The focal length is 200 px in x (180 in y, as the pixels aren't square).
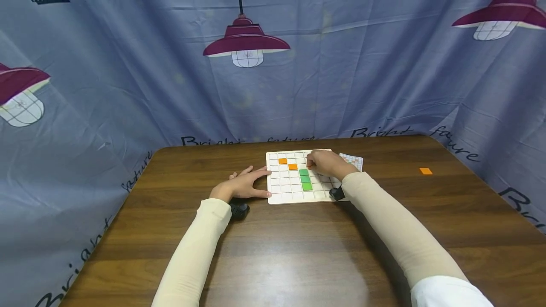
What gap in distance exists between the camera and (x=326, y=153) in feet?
1.755

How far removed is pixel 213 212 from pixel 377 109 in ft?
1.995

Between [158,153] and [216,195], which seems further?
[158,153]

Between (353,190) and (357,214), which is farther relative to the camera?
(357,214)

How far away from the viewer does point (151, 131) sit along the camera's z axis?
661 millimetres

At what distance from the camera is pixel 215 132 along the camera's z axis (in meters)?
0.694

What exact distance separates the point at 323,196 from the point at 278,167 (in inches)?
6.63

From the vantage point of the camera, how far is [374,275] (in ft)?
1.280

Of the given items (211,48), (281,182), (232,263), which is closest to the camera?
(232,263)

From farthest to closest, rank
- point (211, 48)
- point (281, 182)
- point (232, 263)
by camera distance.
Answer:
point (281, 182)
point (211, 48)
point (232, 263)

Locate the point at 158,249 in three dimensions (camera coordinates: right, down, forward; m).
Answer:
(-0.252, 0.243, 0.459)

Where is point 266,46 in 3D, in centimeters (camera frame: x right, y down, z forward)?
(-0.5, -28.4, 47.7)

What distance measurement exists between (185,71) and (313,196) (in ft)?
1.625

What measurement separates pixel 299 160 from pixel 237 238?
31.6 centimetres

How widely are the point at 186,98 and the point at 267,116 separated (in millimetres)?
247

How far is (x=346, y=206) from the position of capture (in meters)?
0.518

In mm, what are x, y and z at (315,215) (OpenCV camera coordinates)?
(117, 171, 498)

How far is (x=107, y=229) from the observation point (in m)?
0.497

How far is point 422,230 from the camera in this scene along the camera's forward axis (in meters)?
0.323

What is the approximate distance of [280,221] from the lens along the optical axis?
0.486 metres

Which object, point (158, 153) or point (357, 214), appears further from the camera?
point (158, 153)

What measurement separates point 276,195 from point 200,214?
20.7cm

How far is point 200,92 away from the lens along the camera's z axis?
565mm
